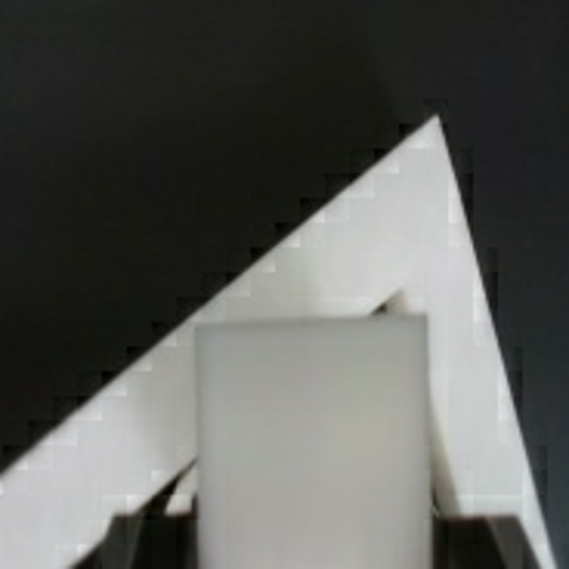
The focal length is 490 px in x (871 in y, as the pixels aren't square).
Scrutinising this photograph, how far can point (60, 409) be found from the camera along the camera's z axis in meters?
0.162

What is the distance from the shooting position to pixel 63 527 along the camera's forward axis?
0.132 metres

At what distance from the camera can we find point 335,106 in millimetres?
162

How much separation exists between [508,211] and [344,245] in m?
0.066

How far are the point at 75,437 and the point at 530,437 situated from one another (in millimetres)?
143

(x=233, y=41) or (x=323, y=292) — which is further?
(x=233, y=41)

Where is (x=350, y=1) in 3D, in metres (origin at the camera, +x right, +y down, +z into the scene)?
(0.022, -0.053, 0.162)

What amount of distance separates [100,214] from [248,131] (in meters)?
0.051

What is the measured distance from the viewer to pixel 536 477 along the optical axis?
0.543ft

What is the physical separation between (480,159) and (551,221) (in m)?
0.027

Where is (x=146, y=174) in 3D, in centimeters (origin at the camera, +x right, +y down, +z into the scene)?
(-4.5, -2.0, 16.1)

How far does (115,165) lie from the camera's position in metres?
0.161

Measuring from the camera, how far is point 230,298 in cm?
13.2

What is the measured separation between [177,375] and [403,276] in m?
0.063

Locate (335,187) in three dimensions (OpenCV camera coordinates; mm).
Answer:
(17, -18, 163)

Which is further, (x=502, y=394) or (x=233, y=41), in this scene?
(x=233, y=41)

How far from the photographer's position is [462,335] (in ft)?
0.440

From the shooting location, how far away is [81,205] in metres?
0.161

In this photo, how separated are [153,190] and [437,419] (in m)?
0.097

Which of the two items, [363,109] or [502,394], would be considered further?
[363,109]

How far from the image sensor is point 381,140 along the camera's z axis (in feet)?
0.534
